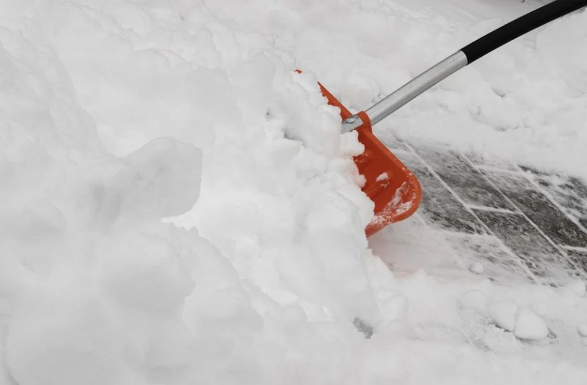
Q1. distance the chunk of snow at (529, 325) and the metal shovel shaft at (416, 86)
Measure in m. A rough figure will do.
A1. 0.7

Q2. Would a 0.1 metres slot accommodate the metal shovel shaft at (416, 86) widthwise?
A2. Yes.

Q3. Tell me if the chunk of snow at (529, 325) is wider than 0.1 metres.
A3. No.

